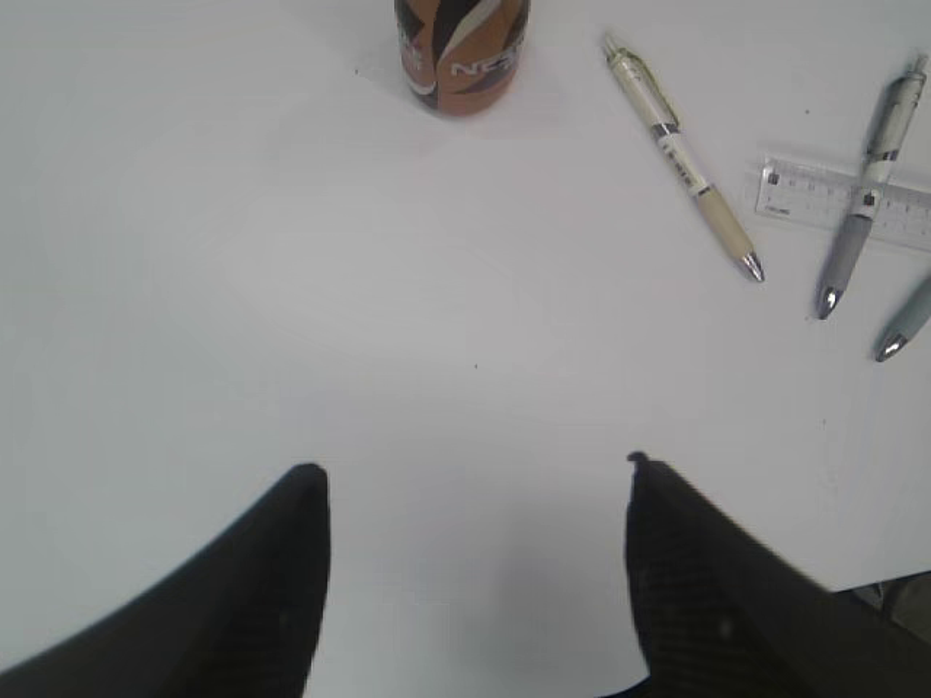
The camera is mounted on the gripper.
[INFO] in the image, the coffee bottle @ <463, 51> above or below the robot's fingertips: above
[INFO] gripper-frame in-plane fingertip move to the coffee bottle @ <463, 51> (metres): left 0.005 / up 0.072
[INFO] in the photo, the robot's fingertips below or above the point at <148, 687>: above
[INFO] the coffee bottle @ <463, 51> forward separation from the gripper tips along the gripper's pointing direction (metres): 0.212
